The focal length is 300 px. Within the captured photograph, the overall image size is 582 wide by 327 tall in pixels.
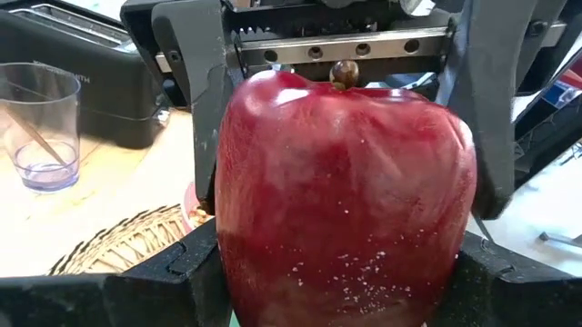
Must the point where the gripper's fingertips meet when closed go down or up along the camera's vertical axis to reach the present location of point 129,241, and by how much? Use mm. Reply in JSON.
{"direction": "down", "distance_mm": 76}

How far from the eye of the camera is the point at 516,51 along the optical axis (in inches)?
3.49

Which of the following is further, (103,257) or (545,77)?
(103,257)

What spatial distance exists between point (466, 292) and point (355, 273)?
2.8 centimetres

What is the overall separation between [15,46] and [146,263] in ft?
1.700

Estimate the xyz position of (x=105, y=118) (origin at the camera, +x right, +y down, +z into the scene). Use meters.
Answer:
(-0.297, -0.076, 0.462)

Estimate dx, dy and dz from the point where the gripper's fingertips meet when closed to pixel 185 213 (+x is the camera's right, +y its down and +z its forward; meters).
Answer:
(-0.136, 0.035, 0.232)

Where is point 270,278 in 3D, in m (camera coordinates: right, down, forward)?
(-0.005, 0.025, 0.066)

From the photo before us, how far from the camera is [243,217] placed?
66 millimetres

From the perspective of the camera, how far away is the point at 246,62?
0.132 m

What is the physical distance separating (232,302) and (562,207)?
14.178ft

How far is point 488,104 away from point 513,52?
0.066ft

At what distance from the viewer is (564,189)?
3498 mm

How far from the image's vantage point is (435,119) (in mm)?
61

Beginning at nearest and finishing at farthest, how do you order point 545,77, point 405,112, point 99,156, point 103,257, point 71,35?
point 405,112, point 545,77, point 103,257, point 71,35, point 99,156

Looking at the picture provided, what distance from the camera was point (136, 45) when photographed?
12.9cm

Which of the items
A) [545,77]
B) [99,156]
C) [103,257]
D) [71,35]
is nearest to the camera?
[545,77]

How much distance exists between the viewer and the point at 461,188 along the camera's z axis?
2.45 inches

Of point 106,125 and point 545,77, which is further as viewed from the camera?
point 106,125

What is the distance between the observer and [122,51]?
1.354ft

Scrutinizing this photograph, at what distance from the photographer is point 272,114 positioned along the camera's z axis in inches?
2.41

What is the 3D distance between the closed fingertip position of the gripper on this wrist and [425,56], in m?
0.083

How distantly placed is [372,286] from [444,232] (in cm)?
1.9

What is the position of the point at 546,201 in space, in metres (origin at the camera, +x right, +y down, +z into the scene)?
(2.776, 0.382, 3.205)

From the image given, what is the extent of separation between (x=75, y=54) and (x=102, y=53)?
37mm

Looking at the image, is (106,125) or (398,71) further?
(106,125)

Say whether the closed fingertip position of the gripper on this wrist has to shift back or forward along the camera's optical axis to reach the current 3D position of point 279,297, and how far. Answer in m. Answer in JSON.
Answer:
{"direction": "back", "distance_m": 0.043}
